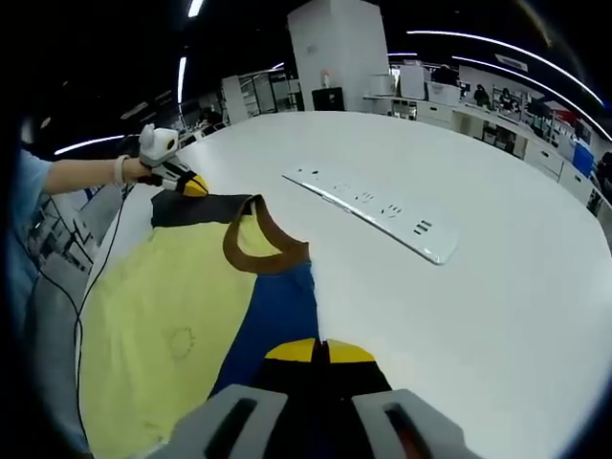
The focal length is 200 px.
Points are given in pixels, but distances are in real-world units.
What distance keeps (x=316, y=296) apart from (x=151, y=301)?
195 millimetres

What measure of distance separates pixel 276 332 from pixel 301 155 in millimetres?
380

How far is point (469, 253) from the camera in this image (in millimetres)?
162

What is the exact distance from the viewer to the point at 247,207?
0.861 ft

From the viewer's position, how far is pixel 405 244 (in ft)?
0.610

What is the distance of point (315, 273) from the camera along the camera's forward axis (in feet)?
0.587

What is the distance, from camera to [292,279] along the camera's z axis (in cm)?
16.5

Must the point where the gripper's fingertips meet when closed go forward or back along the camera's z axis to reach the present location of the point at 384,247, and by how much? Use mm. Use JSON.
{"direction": "forward", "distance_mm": 60}

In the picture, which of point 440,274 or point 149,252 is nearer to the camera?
point 440,274

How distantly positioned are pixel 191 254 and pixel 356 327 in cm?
20.8

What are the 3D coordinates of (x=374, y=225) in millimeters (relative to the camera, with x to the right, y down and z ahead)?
(62, -22, 213)

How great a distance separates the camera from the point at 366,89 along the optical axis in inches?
77.64

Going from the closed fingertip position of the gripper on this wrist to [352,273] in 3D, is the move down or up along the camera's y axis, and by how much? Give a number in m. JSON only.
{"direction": "up", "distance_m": 0.031}

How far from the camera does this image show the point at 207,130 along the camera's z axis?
3924mm

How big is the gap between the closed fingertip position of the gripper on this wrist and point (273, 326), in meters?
0.044

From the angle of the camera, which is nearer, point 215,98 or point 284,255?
point 284,255

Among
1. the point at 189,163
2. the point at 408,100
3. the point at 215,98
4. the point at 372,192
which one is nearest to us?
the point at 372,192

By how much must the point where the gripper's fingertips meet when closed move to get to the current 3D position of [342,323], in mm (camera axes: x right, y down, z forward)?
(8, 3, 13)

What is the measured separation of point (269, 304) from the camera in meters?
0.152

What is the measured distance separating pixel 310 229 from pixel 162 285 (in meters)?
0.194

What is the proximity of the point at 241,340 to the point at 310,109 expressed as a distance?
3.230 meters

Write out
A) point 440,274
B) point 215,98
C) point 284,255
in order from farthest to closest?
1. point 215,98
2. point 284,255
3. point 440,274

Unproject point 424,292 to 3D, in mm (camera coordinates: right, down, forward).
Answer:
(88, 38, 146)

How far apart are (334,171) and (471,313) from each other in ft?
0.934

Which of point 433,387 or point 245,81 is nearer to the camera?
point 433,387

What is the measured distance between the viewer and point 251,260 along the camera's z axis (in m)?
0.192

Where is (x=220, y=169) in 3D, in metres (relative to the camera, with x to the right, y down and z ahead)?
(-0.250, -0.196, 0.454)
